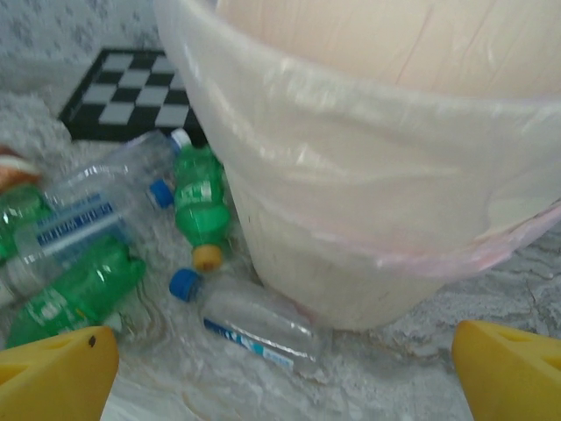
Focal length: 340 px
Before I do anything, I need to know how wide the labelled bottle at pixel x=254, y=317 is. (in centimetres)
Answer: 5.6 centimetres
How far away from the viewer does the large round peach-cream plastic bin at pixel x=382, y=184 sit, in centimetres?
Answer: 12.6 centimetres
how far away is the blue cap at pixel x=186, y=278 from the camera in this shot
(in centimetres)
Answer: 33.8 centimetres
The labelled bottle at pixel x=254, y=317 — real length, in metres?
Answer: 0.160 metres
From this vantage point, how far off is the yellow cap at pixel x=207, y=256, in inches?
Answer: 13.9 inches
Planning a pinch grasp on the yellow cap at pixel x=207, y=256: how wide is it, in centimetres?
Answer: 3.1 centimetres
